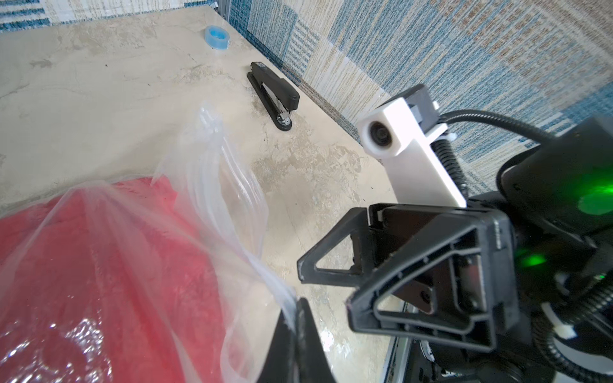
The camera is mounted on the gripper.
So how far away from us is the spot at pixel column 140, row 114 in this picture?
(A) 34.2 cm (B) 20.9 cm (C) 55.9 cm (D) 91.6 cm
A
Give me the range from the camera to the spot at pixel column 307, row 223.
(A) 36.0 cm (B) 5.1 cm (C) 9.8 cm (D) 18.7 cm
A
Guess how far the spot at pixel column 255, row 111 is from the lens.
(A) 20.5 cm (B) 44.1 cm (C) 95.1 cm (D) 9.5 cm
B
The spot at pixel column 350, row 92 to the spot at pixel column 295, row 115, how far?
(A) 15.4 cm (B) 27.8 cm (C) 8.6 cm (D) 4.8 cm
A
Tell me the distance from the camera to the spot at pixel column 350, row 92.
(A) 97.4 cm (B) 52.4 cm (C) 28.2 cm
B
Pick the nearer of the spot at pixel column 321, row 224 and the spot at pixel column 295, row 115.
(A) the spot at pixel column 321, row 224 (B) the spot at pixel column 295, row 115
A
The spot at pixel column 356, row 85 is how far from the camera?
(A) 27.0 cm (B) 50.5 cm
B
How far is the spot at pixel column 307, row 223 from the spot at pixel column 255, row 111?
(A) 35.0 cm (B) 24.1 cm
B
